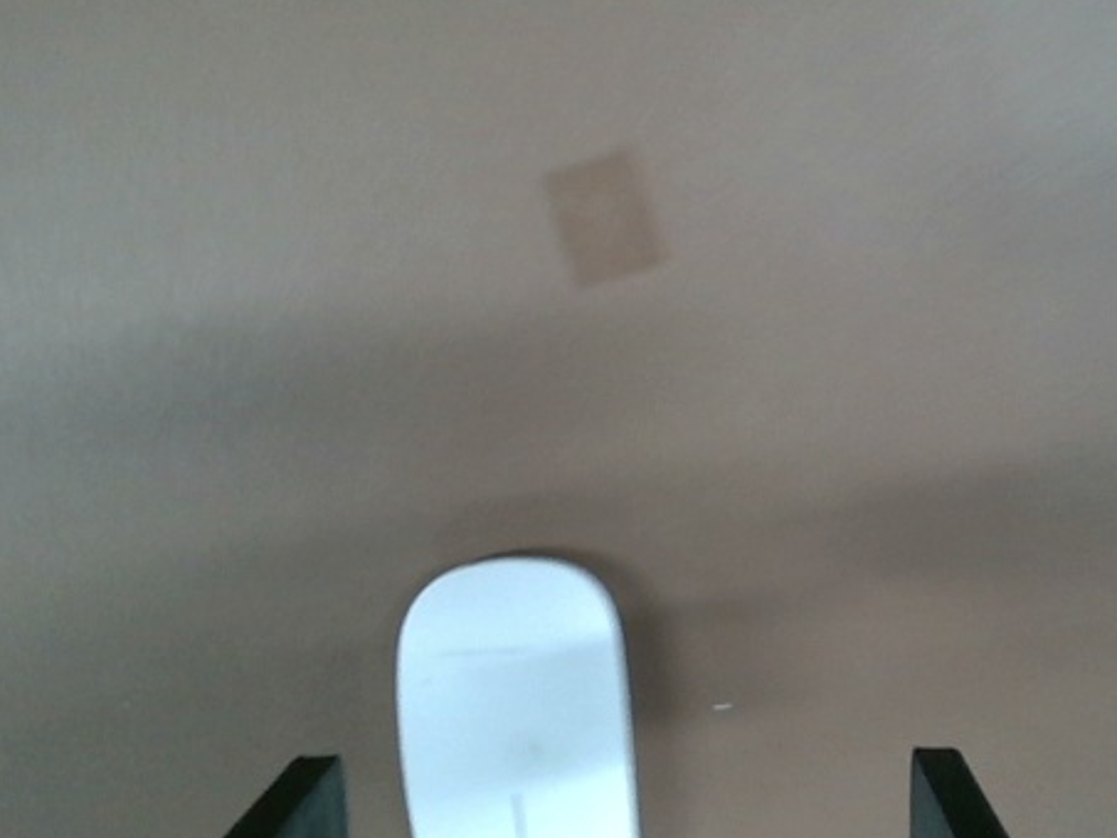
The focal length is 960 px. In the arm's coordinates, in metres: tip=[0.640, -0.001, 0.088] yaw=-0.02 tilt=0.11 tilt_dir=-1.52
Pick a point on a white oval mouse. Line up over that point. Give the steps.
White oval mouse: pixel (514, 696)
Where the gripper would land: (652, 565)
Offset right in the picture ~ -0.038 m
Offset up in the picture ~ -0.032 m
Picture right, in the arm's axes = (cos(yaw), sin(yaw)) = (cos(-0.02), sin(-0.02)) = (1.000, -0.020)
Picture up, in the arm's axes = (-sin(yaw), cos(yaw)) = (0.020, 1.000)
Move = offset right * picture right + offset up * picture up = -0.038 * (1.000, -0.020) + (-0.032) * (0.020, 1.000) = (-0.039, -0.031) m
Goal = tip + move = (0.640, -0.001) + (-0.039, -0.031) = (0.601, -0.032) m
Distance to move = sqrt((-0.039)**2 + (-0.031)**2) = 0.050 m
Lined up to begin with (within 0.02 m)? 0.050 >= 0.02, so no
